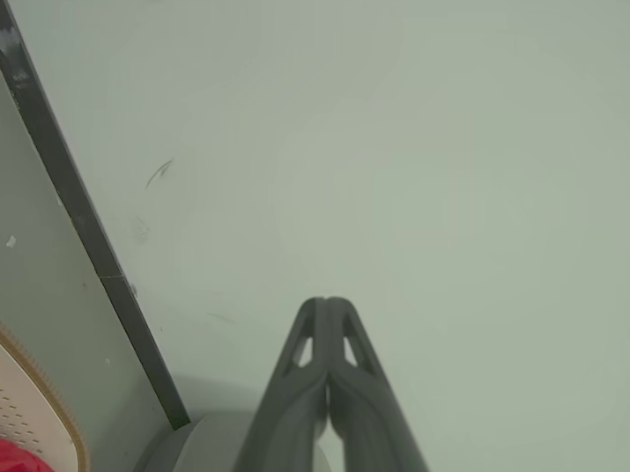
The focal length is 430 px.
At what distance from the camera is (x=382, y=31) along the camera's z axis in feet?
1.599

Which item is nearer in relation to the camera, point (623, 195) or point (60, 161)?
point (623, 195)

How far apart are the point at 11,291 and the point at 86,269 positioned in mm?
132

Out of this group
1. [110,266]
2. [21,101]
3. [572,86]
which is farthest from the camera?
[110,266]

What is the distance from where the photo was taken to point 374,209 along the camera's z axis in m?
0.582

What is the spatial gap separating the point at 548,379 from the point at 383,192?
1.343 ft

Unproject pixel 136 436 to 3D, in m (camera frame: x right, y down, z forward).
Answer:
(-0.306, 0.344, 0.731)

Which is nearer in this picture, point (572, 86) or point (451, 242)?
point (572, 86)

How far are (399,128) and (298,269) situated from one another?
0.820ft

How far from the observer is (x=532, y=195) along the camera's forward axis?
21.31 inches

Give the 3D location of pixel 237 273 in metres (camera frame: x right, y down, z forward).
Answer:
(-0.117, 0.057, 0.656)

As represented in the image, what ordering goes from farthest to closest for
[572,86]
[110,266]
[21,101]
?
[110,266], [21,101], [572,86]

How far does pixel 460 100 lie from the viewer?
50.8 centimetres

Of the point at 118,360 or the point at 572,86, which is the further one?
the point at 118,360

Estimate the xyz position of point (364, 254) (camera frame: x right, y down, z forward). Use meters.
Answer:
(0.071, 0.026, 0.614)

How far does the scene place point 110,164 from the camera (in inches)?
23.74

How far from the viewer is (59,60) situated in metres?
0.547

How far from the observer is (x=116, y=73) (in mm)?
547

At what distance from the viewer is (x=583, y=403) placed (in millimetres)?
661

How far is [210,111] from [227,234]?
174 mm

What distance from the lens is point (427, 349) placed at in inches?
26.43

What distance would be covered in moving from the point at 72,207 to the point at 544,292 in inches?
27.16

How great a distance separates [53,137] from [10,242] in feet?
0.496
